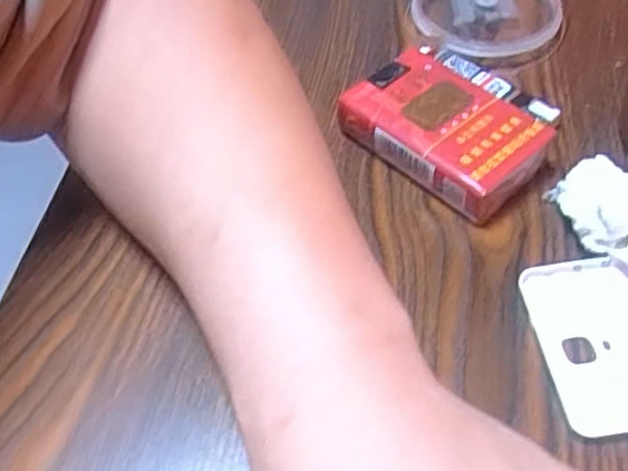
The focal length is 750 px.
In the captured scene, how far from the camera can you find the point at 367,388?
214 mm

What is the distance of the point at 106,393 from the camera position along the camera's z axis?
282 millimetres

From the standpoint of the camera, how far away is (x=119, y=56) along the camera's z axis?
0.942 ft

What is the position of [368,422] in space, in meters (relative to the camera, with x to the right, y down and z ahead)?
(0.015, 0.051, 0.206)

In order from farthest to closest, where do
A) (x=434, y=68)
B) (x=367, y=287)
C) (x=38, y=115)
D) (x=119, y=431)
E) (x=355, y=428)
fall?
1. (x=434, y=68)
2. (x=38, y=115)
3. (x=119, y=431)
4. (x=367, y=287)
5. (x=355, y=428)

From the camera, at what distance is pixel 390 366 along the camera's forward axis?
22.4 cm

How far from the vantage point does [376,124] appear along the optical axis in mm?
337

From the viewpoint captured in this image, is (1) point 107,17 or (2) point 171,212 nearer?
(2) point 171,212

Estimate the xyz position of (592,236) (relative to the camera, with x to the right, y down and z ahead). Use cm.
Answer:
(11.2, 0.0, 29.4)

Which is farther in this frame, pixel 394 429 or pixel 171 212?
pixel 171 212

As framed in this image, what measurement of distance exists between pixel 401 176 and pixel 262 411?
0.500ft

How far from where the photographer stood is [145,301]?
1.004ft

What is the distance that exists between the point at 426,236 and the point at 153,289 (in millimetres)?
115

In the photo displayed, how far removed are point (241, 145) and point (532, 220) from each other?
0.429ft

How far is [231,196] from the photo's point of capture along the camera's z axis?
0.258 metres

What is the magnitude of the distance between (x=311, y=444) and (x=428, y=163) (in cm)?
15.1

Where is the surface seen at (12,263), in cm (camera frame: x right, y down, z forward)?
(-20.3, 1.9, 52.7)

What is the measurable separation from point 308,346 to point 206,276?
46 millimetres

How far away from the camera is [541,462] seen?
20.9 centimetres

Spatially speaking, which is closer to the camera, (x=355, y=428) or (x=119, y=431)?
(x=355, y=428)

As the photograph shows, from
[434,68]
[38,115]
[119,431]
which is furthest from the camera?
[434,68]

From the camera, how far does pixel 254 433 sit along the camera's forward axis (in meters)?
0.222

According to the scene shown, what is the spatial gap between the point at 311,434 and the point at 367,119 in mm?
173
